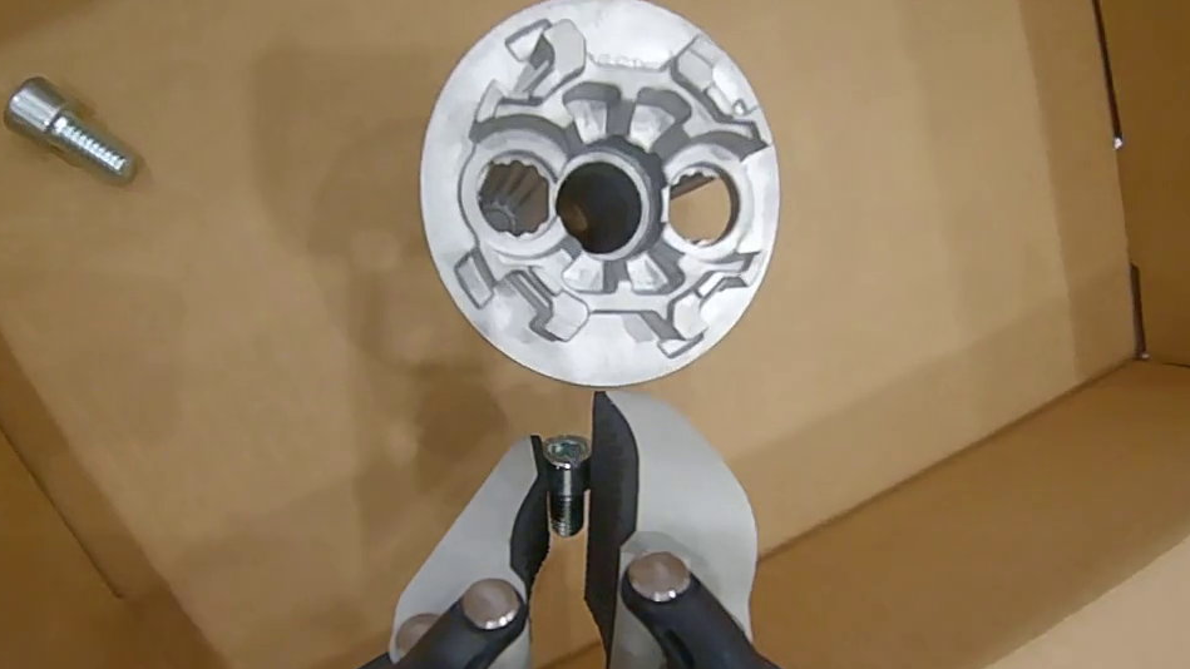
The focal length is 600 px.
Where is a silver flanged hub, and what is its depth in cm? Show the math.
Pixel: (574, 133)
Opposite edges: (421, 190), (778, 190)
Apparent size = 778 - 421 = 357 px
Physical size ~ 5.8 cm
Depth = focal length * physical size / apparent size = 600 * 5.8 / 357 = 9.7 cm
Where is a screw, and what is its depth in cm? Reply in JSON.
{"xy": [39, 114], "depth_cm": 10.9}
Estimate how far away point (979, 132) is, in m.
0.168
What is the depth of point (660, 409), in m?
0.112
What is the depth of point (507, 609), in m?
0.082
